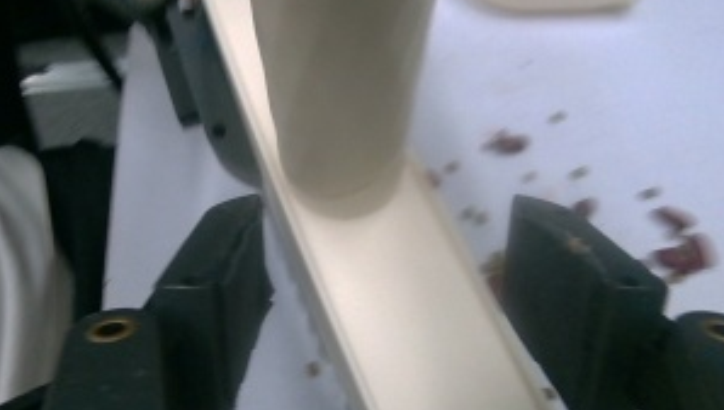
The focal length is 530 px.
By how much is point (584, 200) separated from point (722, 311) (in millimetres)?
69

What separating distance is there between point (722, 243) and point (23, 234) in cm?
31.6

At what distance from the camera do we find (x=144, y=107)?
0.888ft

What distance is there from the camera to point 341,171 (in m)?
0.096

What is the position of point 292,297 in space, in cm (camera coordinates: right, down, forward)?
(-2.7, 3.6, 20.6)

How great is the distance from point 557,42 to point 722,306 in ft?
0.570

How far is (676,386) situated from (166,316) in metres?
0.066

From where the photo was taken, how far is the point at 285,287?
209mm

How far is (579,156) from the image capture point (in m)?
0.259

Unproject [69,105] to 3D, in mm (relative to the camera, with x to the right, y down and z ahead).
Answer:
(-711, -242, 1260)

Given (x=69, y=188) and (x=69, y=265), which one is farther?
(x=69, y=188)

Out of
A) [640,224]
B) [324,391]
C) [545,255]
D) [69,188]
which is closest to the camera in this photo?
[545,255]

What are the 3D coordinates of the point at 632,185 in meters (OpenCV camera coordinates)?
(0.125, -0.009, 0.249)

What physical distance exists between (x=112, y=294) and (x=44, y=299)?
47 millimetres

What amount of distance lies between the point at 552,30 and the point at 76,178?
294 mm

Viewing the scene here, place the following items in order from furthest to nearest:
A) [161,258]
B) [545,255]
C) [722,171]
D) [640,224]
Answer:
[722,171] → [640,224] → [161,258] → [545,255]

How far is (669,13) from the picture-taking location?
1.117 feet

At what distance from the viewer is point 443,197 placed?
0.788 feet

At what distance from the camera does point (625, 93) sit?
0.290 metres

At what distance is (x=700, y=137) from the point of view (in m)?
0.272

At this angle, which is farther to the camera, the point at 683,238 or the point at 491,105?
the point at 491,105

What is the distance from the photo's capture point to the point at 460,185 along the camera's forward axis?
0.245 m

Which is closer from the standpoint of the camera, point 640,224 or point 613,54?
point 640,224
